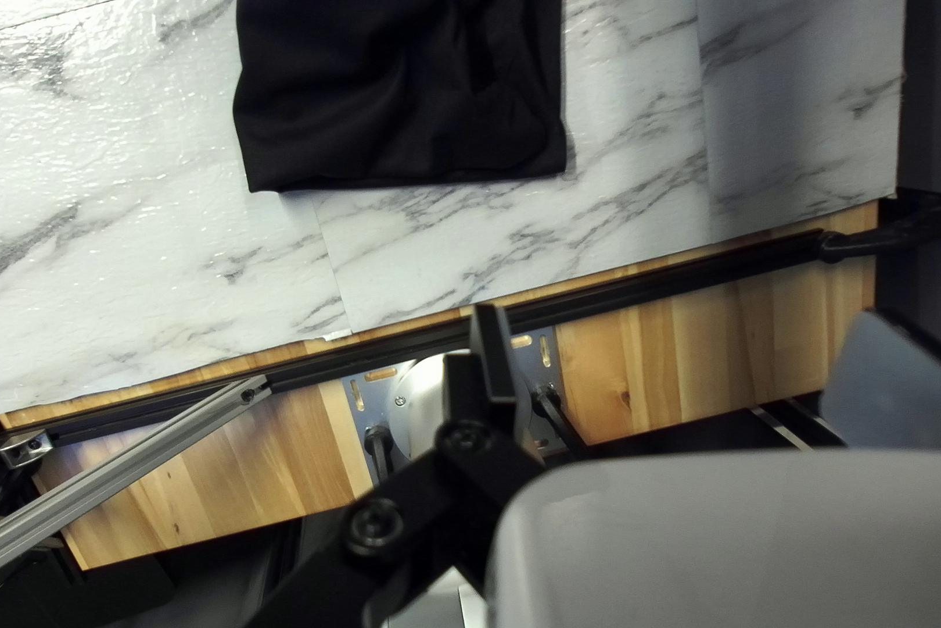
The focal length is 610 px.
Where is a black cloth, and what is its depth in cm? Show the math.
Location: (398, 92)
Endpoints: (235, 95), (560, 95)
Span in pixels = 560 - 235 = 325 px
Actual span ~ 23.3 cm
Distance = focal length * actual span / span in pixels = 610 * 23.3 / 325 = 43.7 cm
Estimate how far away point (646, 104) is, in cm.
46.0
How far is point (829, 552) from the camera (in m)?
0.067
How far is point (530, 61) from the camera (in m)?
0.433
